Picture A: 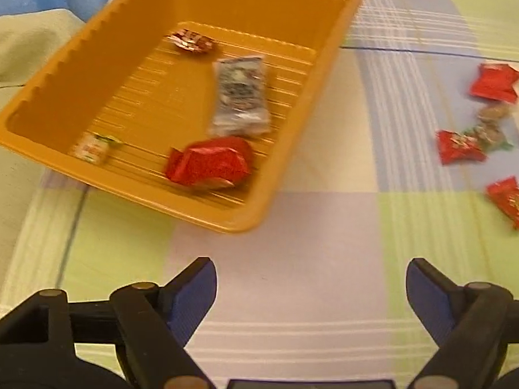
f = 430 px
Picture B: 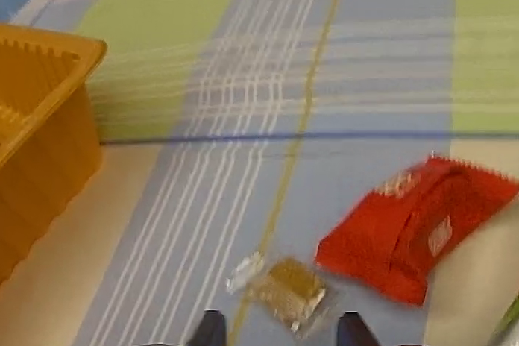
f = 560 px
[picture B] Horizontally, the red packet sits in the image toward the right.
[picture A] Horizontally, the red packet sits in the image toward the right.
